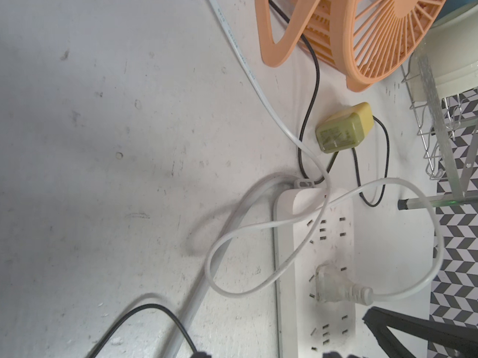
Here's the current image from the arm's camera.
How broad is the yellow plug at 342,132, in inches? 1.4 in
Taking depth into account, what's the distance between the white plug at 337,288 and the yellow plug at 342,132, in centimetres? 14.0 cm
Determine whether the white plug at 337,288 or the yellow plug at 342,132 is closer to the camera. the white plug
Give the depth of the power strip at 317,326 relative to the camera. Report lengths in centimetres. 21.0 cm
